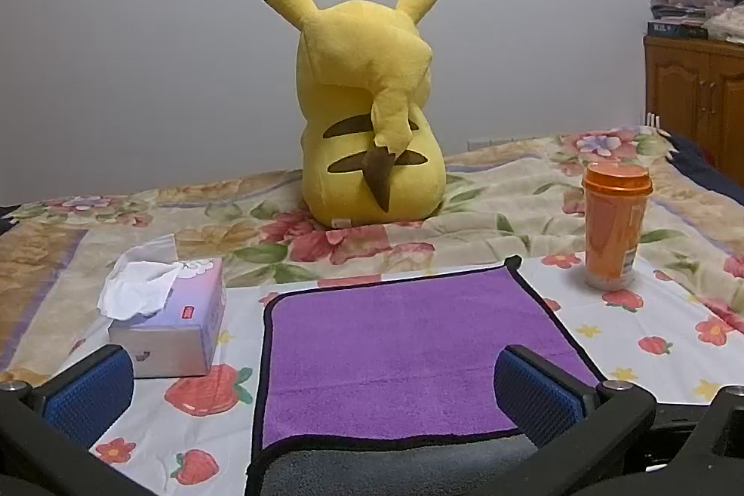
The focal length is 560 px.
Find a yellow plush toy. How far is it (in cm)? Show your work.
Position in the image: (373, 158)
Edges: (351, 1), (364, 224)
Span in pixels = √((364 − 351)² + (224 − 1)²) = 223 px
True span ≈ 35.5 cm
Depth = focal length × true span ÷ span in pixels = 560 × 35.5 ÷ 223 = 89.1 cm
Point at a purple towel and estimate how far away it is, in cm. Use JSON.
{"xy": [398, 359], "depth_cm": 49.9}
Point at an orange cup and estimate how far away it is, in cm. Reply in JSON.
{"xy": [616, 189], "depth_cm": 53.4}
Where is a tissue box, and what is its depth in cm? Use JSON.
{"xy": [171, 343], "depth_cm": 49.1}
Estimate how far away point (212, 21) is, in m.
1.74
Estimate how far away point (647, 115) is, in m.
1.91
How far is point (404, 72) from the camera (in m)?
0.80
